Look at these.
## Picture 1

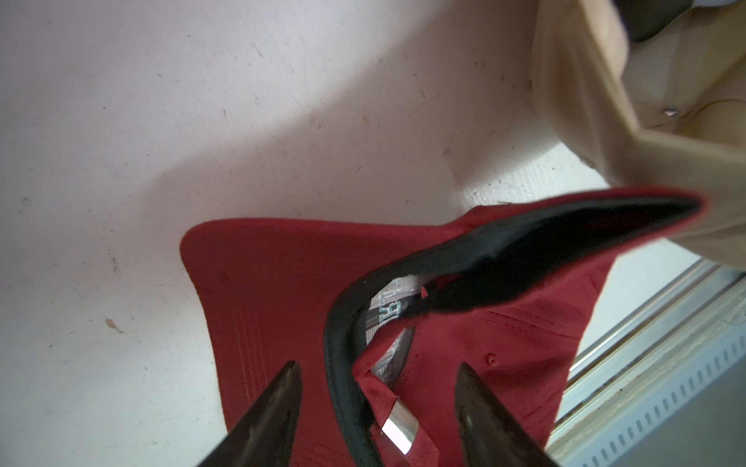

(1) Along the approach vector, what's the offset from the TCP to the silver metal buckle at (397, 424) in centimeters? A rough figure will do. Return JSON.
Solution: {"estimate_cm": 3}
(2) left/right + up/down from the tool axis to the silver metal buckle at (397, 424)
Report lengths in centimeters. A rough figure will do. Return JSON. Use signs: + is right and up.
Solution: {"right_cm": 1, "up_cm": -9}
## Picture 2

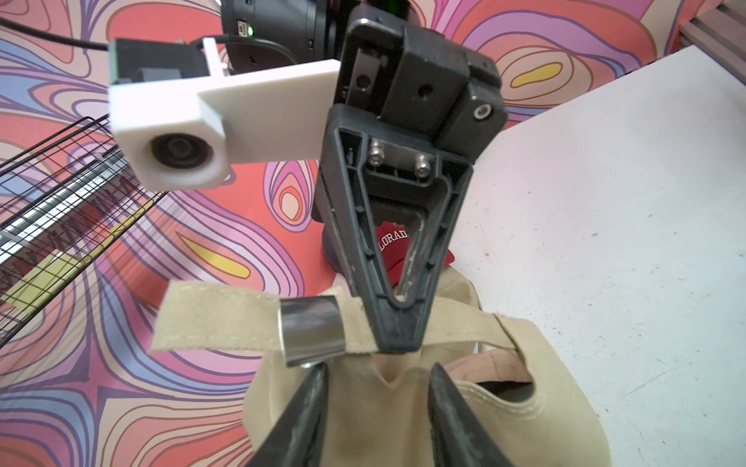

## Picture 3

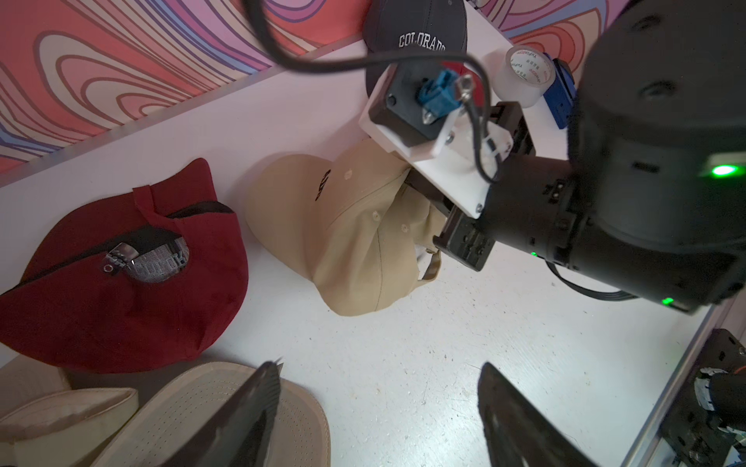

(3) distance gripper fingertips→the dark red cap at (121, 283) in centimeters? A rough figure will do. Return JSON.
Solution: {"estimate_cm": 30}
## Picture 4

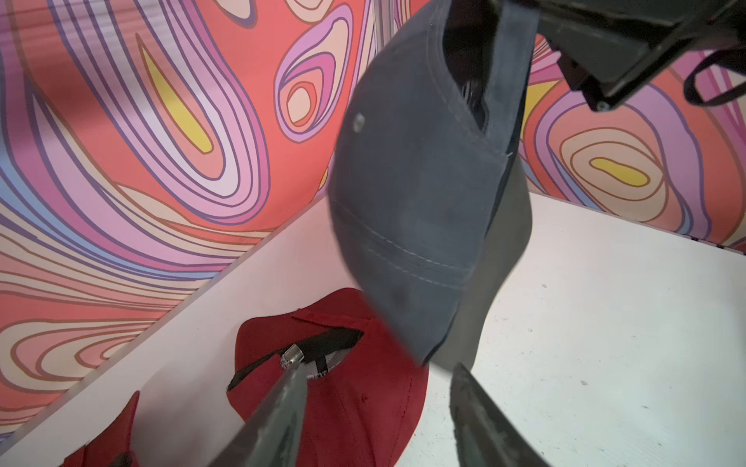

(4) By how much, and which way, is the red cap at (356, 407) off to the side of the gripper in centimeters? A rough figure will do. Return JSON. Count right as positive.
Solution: {"right_cm": -2}
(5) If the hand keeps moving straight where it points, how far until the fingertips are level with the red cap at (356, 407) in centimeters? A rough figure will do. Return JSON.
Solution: {"estimate_cm": 10}
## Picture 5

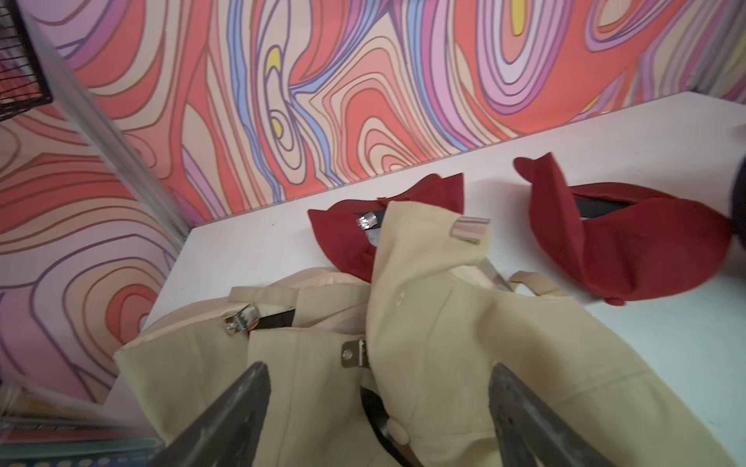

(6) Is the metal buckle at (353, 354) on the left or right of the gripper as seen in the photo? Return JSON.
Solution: {"estimate": "left"}
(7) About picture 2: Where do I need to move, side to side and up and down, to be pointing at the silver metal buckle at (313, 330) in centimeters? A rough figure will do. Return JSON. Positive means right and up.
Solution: {"right_cm": -2, "up_cm": 3}
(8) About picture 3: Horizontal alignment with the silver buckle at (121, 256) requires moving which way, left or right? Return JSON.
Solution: {"estimate": "left"}
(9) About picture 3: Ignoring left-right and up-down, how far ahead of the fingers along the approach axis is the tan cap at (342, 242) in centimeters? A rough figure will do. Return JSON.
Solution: {"estimate_cm": 14}
